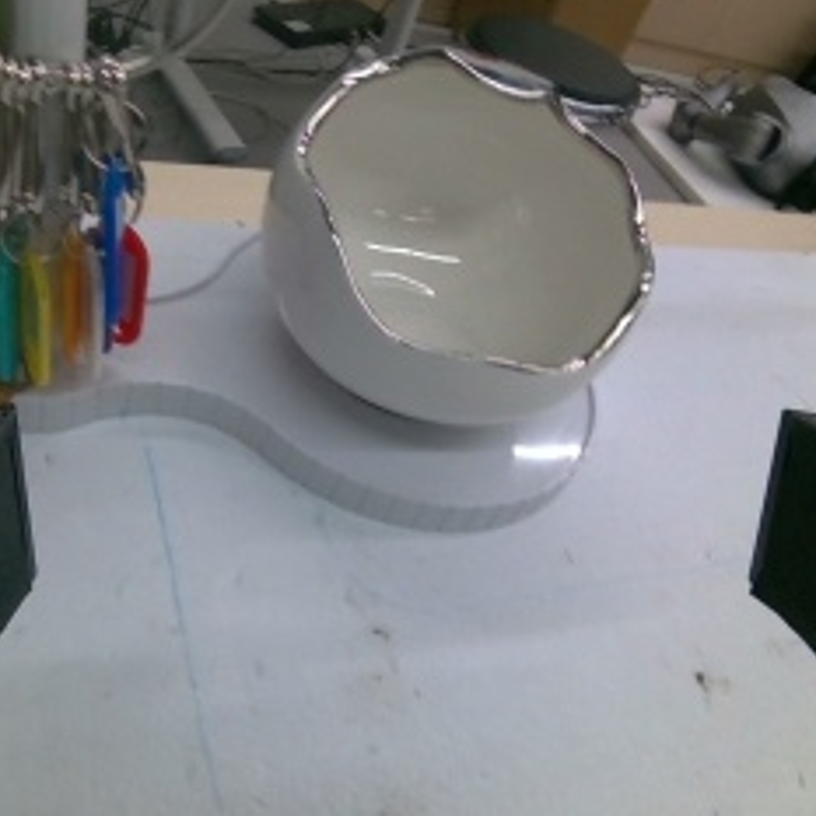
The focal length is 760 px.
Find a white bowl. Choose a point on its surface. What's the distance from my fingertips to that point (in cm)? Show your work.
Where the fingertips would meet: pixel (380, 445), depth ≈ 11.4 cm
White bowl: pixel (460, 267), depth ≈ 31.3 cm
Ahead = object depth − fingertip depth = 31.3 − 11.4 = 19.9 cm
Right of the fingertips ≈ 5.0 cm
Down from the fingertips ≈ -6.0 cm
Distance = √(ahead² + right² + down²) = √(19.9² + 5.0² + (-6.0)²) = 21.4 cm
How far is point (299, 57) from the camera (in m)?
2.114
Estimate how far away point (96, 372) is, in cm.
24.8
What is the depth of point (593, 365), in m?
0.243
